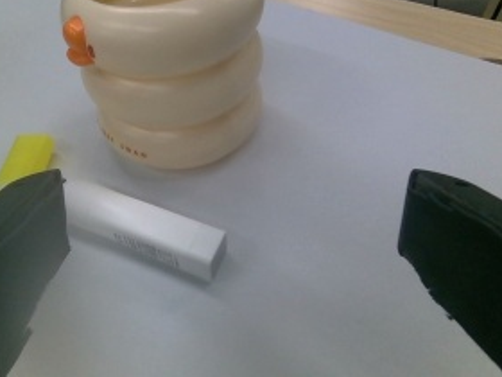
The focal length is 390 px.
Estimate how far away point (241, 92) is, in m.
0.202
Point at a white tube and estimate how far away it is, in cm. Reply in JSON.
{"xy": [164, 236], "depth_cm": 18.0}
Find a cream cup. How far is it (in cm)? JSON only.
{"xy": [192, 9], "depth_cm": 16.7}
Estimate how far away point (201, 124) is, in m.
0.206
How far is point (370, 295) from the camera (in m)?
0.171
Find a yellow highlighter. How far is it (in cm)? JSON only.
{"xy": [29, 158], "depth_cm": 22.8}
